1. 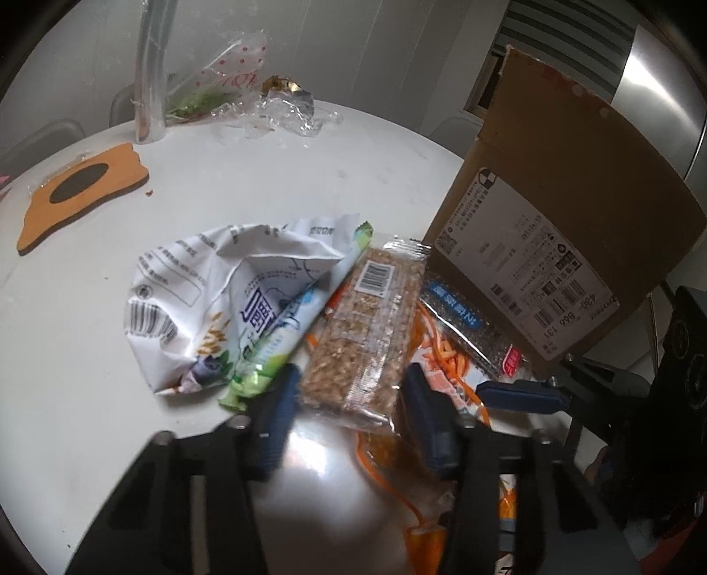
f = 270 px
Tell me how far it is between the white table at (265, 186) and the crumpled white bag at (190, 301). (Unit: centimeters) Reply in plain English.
The crumpled white bag at (190, 301) lies at a distance from the white table at (265, 186) of about 18.3 cm.
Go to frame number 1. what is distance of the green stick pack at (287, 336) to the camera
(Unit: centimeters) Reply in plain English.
In camera coordinates, the green stick pack at (287, 336) has a depth of 12.0 cm.
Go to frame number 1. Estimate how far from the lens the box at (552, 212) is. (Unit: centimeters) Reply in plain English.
From the lens, the box at (552, 212) is about 12.2 cm away.
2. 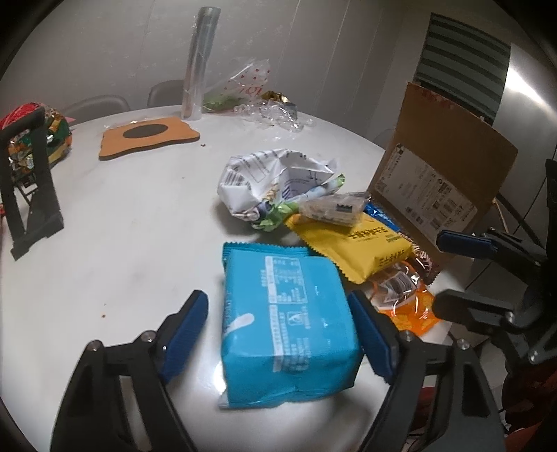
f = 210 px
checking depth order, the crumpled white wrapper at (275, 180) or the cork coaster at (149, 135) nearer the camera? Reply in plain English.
Of the cork coaster at (149, 135) and the crumpled white wrapper at (275, 180), the one nearer the lens is the crumpled white wrapper.
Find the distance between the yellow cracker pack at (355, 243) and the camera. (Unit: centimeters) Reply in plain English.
The yellow cracker pack at (355, 243) appears at a camera distance of 14.0 cm.
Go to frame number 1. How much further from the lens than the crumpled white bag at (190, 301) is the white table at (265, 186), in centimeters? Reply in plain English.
Compared with the crumpled white bag at (190, 301), the white table at (265, 186) is farther from the lens by 14.2 cm.
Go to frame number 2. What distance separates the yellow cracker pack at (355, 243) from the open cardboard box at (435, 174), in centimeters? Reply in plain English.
The direct distance between the yellow cracker pack at (355, 243) and the open cardboard box at (435, 174) works out to 15.9 cm.
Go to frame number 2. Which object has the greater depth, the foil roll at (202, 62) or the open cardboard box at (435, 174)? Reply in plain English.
From the camera's viewpoint, the farther of the foil roll at (202, 62) and the open cardboard box at (435, 174) is the foil roll.
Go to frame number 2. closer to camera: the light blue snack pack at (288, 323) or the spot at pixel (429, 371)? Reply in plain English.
Checking the light blue snack pack at (288, 323) against the spot at pixel (429, 371), the one with less depth is the spot at pixel (429, 371).
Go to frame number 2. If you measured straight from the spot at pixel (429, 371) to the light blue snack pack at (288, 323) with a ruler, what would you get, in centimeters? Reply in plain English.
Measured in 3D, the distance from the spot at pixel (429, 371) to the light blue snack pack at (288, 323) is 6.7 cm.
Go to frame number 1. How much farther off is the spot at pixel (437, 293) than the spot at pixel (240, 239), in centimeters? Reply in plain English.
Seen from the camera, the spot at pixel (437, 293) lies further off than the spot at pixel (240, 239) by about 7.5 cm.
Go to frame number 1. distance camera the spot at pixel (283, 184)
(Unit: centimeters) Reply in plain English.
The spot at pixel (283, 184) has a depth from the camera of 25.7 cm.
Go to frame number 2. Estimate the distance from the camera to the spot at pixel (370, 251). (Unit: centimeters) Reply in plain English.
The spot at pixel (370, 251) has a depth from the camera of 13.4 cm.
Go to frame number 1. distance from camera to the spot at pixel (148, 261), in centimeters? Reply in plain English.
The camera is separated from the spot at pixel (148, 261) by 9.4 cm.
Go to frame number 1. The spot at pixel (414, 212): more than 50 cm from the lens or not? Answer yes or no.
No
